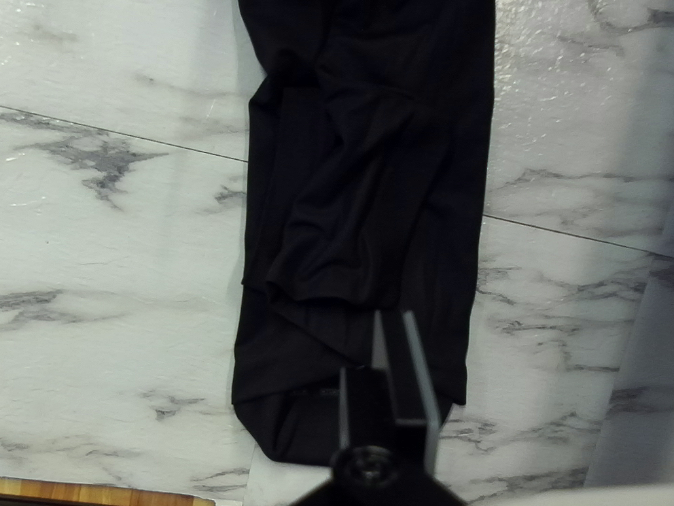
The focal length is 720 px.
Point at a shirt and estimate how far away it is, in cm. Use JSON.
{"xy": [355, 200], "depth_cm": 50.6}
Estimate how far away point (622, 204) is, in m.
0.597
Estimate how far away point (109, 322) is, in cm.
54.2
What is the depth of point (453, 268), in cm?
55.5
